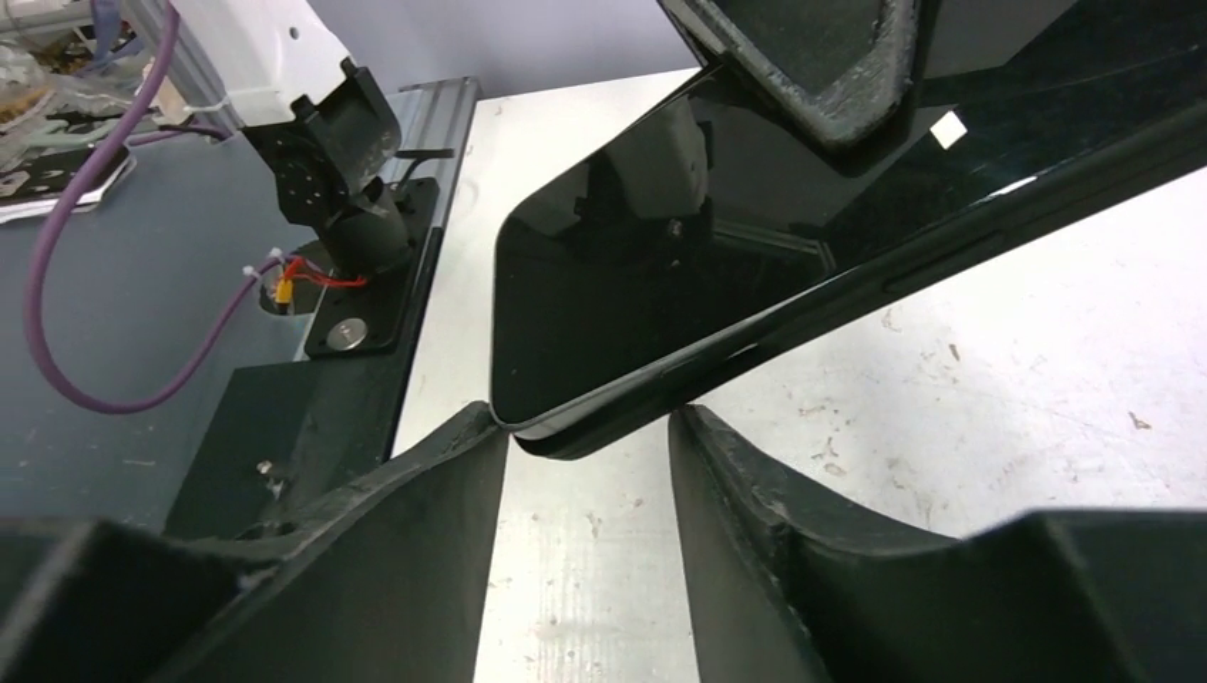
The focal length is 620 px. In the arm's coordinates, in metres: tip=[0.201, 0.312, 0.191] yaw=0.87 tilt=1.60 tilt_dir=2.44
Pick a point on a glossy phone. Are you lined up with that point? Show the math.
Glossy phone: at (641, 285)
Going straight down, the gripper lands at: (586, 416)
Offset right in the image ≈ 0.017 m
Offset up in the image ≈ 0.005 m
Image right, in the arm's axes = (cos(yaw), sin(yaw)) = (cos(0.87), sin(0.87)) = (0.645, 0.764)
Image up, in the arm's axes = (-sin(yaw), cos(yaw)) = (-0.764, 0.645)
Move = offset right × image right + offset up × image up = 0.017 × (0.645, 0.764) + 0.005 × (-0.764, 0.645) = (0.007, 0.016) m
Target = tip + move = (0.201, 0.312) + (0.007, 0.016) = (0.208, 0.328) m
Distance to move = √(0.007² + 0.016²) = 0.017 m
Lined up (within 0.02 m)? 0.017 < 0.02, so yes
